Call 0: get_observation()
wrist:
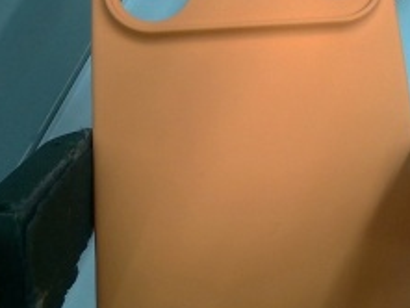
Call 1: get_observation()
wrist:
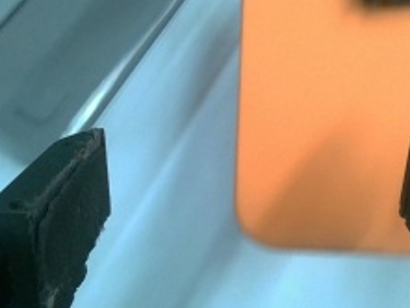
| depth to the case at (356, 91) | 5.0in |
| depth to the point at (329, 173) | 4.8in |
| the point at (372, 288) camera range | 7.3in |
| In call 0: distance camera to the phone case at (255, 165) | 3.5in |
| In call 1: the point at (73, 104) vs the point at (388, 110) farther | the point at (73, 104) |
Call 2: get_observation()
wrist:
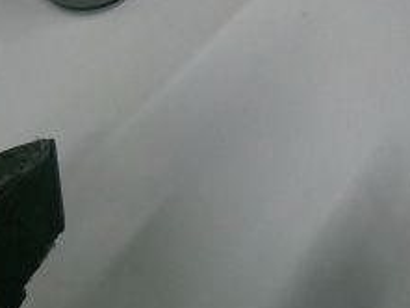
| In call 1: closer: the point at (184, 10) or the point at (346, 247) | the point at (346, 247) |
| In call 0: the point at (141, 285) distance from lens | 3.4in |
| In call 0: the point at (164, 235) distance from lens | 3.4in |
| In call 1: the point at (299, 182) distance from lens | 4.8in |
